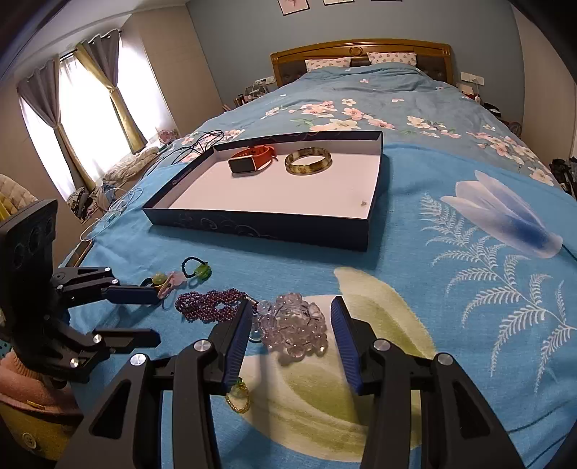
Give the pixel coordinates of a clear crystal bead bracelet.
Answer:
(294, 325)

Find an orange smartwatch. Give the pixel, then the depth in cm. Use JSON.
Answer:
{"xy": [252, 161], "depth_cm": 28.5}

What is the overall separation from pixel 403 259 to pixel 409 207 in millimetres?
63

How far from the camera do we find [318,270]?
161 mm

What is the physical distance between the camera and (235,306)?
0.519 feet

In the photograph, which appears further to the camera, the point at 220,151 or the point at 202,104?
the point at 202,104

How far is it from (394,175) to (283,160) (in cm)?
16.0

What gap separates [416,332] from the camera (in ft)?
0.36

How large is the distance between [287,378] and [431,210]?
18.3 centimetres

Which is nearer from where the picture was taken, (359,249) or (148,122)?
(359,249)

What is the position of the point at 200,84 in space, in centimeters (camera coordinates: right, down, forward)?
(-111.2, -205.8, 201.9)

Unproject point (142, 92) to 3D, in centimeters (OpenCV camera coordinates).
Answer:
(-169.1, -181.5, 163.4)

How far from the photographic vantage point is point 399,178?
0.21 m

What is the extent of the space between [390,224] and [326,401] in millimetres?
145

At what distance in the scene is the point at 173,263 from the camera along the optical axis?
0.21m

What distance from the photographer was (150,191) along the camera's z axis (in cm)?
38.7

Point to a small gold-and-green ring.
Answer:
(238, 395)

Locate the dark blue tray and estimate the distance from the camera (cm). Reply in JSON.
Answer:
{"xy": [274, 231], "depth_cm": 18.4}

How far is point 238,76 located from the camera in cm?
203.2

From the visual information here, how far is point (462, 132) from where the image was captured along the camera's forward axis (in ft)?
1.56

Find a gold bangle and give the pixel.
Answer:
[308, 161]
